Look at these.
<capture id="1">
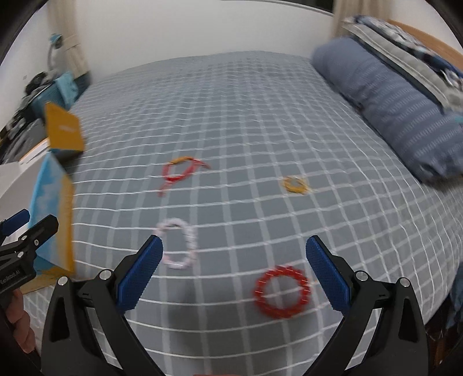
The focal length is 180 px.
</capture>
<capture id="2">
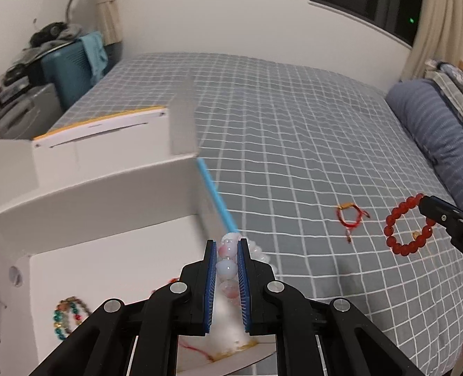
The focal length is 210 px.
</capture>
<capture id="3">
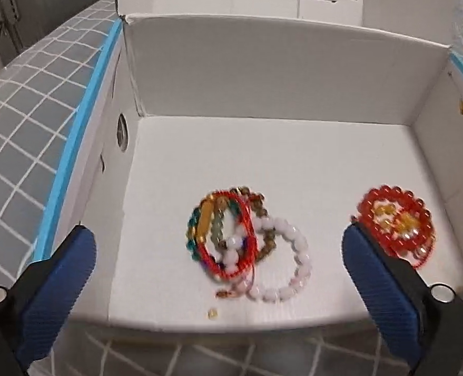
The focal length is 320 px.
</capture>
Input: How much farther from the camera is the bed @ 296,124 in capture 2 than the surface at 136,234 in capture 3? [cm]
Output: 35.8 centimeters
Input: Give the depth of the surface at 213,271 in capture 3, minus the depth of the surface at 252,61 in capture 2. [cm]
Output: -68.3 centimeters
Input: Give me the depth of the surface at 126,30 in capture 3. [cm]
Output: 23.5 centimeters
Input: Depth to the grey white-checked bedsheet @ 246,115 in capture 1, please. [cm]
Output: 46.7 centimeters
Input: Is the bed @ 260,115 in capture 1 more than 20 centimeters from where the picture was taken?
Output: yes
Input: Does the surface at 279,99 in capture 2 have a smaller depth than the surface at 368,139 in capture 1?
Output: no
